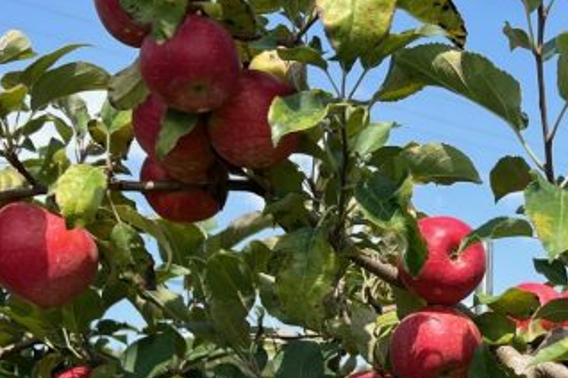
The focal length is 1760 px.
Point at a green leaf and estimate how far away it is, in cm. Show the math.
Position in the image: (459, 79)
Edges: (393, 57), (520, 100)
Size in pixels = √((520 - 393)² + (100 - 57)²) = 134 px
True size ≈ 7.5 cm
Distance from the camera = focal length · true size / size in pixels = 1760 · 7.5 / 134 = 98.5 cm
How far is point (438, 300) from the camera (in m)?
1.087
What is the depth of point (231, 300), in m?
1.068
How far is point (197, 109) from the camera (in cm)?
98.0
